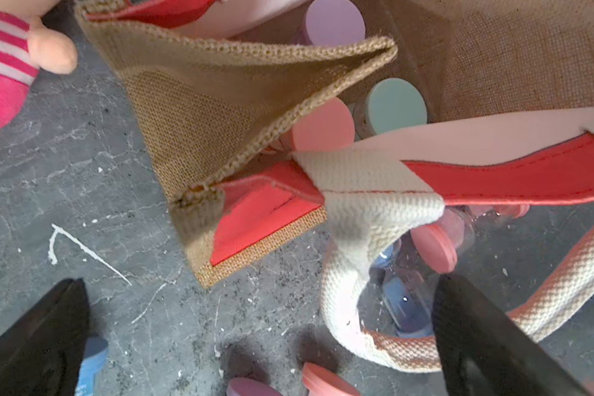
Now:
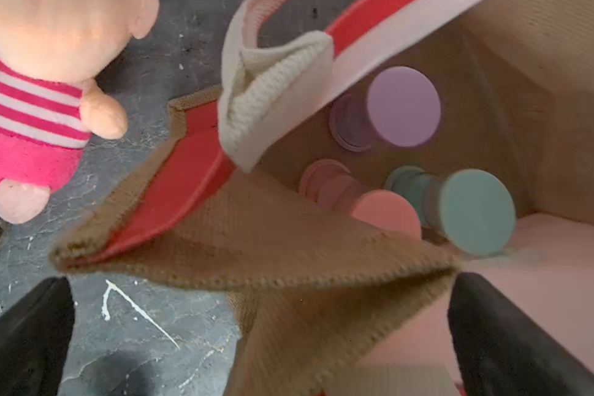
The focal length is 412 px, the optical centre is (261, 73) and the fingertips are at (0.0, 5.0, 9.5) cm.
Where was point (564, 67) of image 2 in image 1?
out of view
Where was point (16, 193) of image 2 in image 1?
out of view
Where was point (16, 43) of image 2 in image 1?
out of view
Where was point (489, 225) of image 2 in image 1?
[407, 116]
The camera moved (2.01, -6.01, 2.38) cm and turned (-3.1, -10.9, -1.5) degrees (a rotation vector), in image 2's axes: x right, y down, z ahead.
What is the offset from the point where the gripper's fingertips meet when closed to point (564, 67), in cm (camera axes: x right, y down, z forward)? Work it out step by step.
In image 1: out of view, so can't triangulate
Estimated depth ≈ 24.4 cm
Right of the camera = (x - centre x) * depth / focal length = (564 - 261) * 24.4 / 412 = 17.9 cm
Down from the camera = (y - centre y) * depth / focal length = (67 - 73) * 24.4 / 412 = -0.4 cm
Offset = (right, down, depth) - fingertips = (17.9, -0.4, 24.4) - (0.0, 5.0, 9.5) = (17.9, -5.4, 14.9) cm
Between the fingers? no
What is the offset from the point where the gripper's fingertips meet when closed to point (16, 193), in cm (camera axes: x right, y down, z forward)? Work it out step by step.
In image 1: out of view, so can't triangulate
Estimated depth ≈ 25.4 cm
Right of the camera ≈ -15.1 cm
Down from the camera ≈ 6.9 cm
Offset = (right, down, depth) - fingertips = (-15.1, 6.9, 25.4) - (0.0, 5.0, 9.5) = (-15.1, 1.9, 15.9) cm
Between the fingers? no
